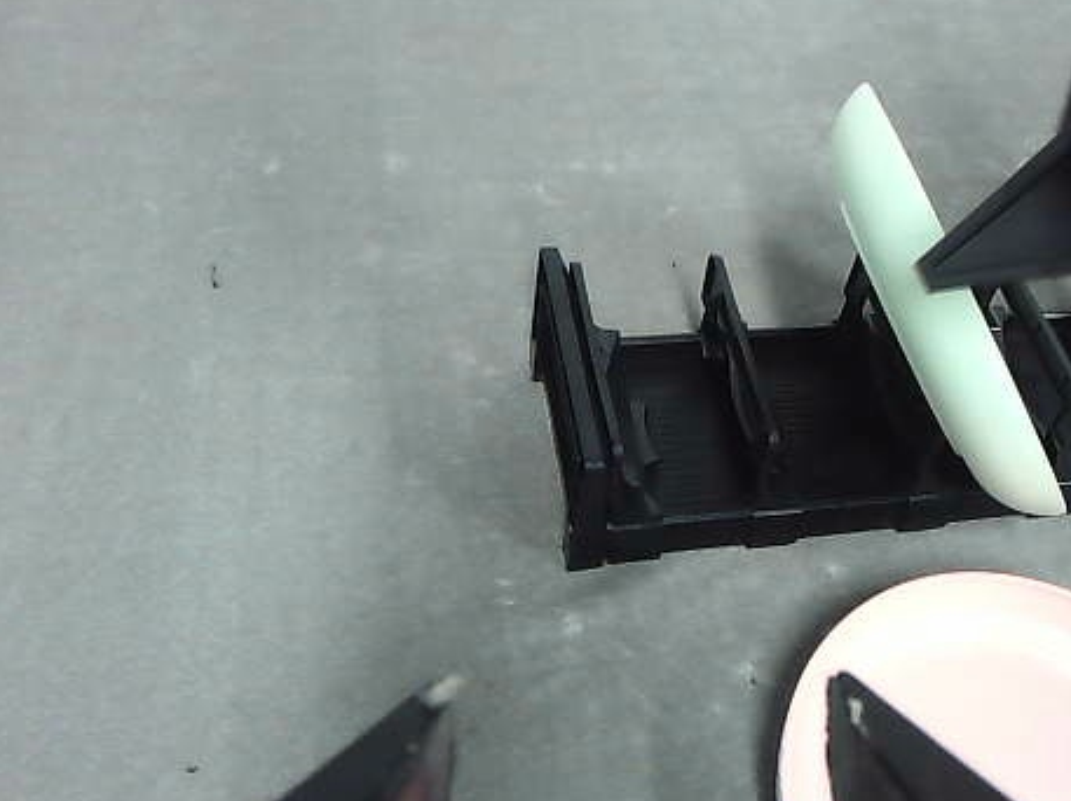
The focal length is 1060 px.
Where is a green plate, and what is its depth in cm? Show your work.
Pixel: (940, 361)
Endpoints: (839, 111), (1027, 514)
Size in pixels = sqrt((1027 - 839)**2 + (514 - 111)**2) = 445 px
True size ~ 17.2 cm
Distance = focal length * true size / size in pixels = 1060 * 17.2 / 445 = 41.0 cm
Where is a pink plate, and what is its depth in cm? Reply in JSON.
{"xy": [1046, 762], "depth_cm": 43.5}
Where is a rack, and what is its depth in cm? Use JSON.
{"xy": [673, 446], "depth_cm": 49.4}
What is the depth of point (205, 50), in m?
0.622
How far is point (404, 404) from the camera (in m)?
0.499
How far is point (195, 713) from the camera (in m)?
0.403
